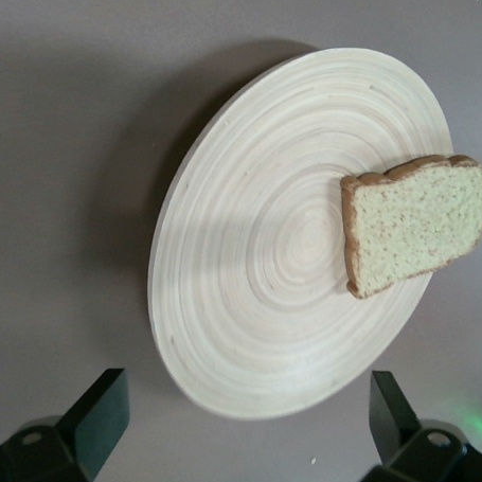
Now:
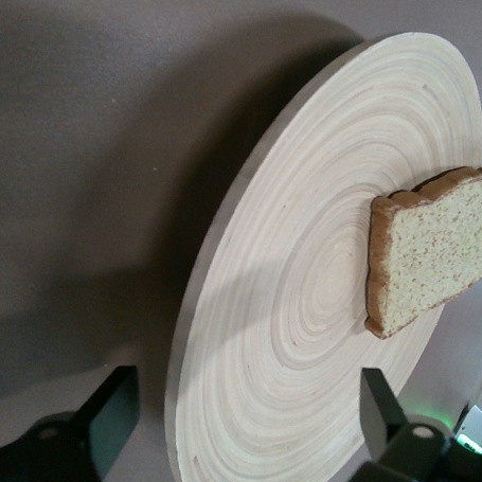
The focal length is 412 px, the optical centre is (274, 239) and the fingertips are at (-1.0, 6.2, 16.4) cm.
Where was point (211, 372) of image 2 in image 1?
[187, 285]
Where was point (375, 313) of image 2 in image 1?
[352, 275]
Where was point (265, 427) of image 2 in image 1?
[243, 346]
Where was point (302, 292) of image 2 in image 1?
[275, 246]
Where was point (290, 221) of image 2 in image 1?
[255, 186]
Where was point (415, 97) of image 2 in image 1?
[365, 96]
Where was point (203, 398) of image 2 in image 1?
[180, 302]
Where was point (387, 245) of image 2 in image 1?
[352, 215]
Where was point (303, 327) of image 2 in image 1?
[280, 276]
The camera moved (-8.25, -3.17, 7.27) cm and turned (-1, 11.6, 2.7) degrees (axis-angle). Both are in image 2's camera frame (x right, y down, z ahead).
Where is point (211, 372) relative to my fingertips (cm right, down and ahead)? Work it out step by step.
In image 1: (187, 285)
Lens distortion: small
Without the rotation = (187, 285) rotated by (1, -11.6, -2.7) degrees = (97, 287)
Parallax in x = 97 - 211 = -114 px
Pixels from centre = 97 - 274 = -177 px
Depth = (focal length × move right - pixels from centre × move ahead) / parallax = (412 × (-8.25) - (-177) × 7.27) / (-114) = (-3399 - (-1286.79)) / (-114) = -2112.21 / (-114) = 18.5 cm
Right of the camera = (x - centre x) × depth / focal length = (211 - 274) × 18.5 / 412 = -2.8 cm
Down from the camera = (y - centre y) × depth / focal length = (372 - 239) × 18.5 / 412 = 6.0 cm
Offset = (right, down, depth) - fingertips = (-2.8, 6.0, 18.5) - (-1.0, 6.2, 16.4) = (-1.8, -0.2, 2.1) cm
If I closed now, would that point be between the fingertips? no
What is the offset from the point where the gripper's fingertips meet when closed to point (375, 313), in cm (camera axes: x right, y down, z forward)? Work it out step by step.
In image 1: (352, 275)
Lens distortion: small
Without the rotation = (352, 275) rotated by (1, -11.6, -2.7) degrees = (269, 265)
Parallax in x = 269 - 375 = -106 px
Pixels from centre = 269 - 274 = -5 px
Depth = (focal length × move right - pixels from centre × move ahead) / parallax = (412 × (-8.25) - (-5) × 7.27) / (-106) = (-3399 - (-36.35)) / (-106) = -3362.65 / (-106) = 31.7 cm
Right of the camera = (x - centre x) × depth / focal length = (375 - 274) × 31.7 / 412 = 7.8 cm
Down from the camera = (y - centre y) × depth / focal length = (313 - 239) × 31.7 / 412 = 5.7 cm
Offset = (right, down, depth) - fingertips = (7.8, 5.7, 31.7) - (-1.0, 6.2, 16.4) = (8.8, -0.5, 15.3) cm
If I closed now, would that point be between the fingertips? no
